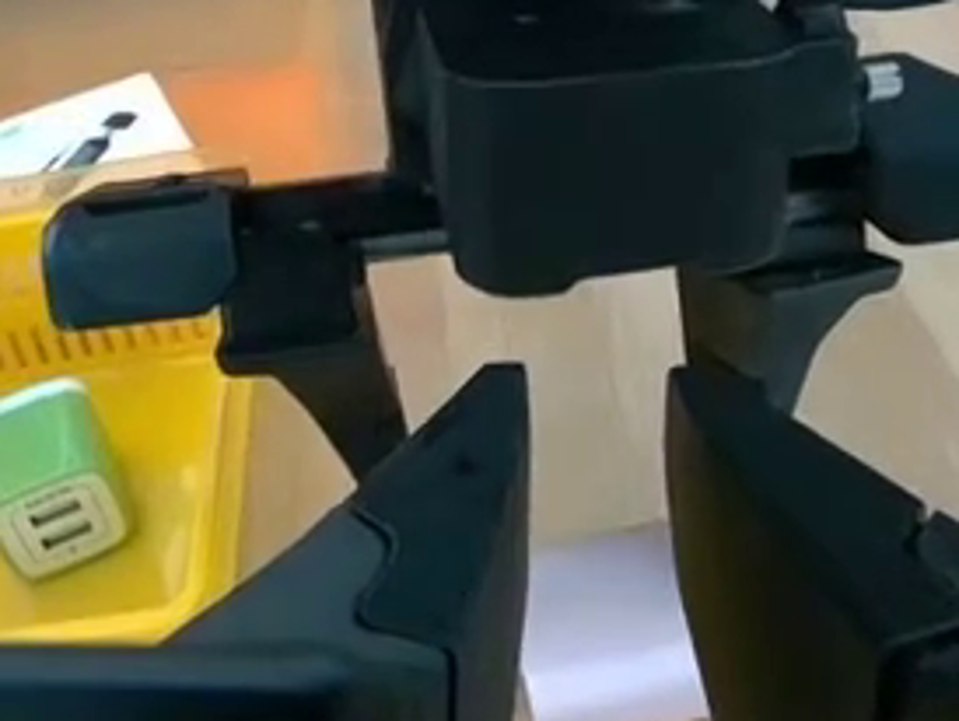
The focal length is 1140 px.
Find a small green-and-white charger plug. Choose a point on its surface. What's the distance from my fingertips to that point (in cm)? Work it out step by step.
Where the fingertips would meet: pixel (598, 425), depth ~ 11.0 cm
Small green-and-white charger plug: pixel (50, 491), depth ~ 27.8 cm
Forward = object depth - fingertip depth = 27.8 - 11.0 = 16.8 cm
Right of the fingertips ~ -11.9 cm
Down from the fingertips ~ 4.6 cm
Distance = sqrt(forward**2 + right**2 + down**2) = sqrt(16.8**2 + (-11.9)**2 + 4.6**2) = 21.1 cm
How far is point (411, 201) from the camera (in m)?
0.21
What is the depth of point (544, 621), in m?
0.23
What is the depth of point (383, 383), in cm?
21.1
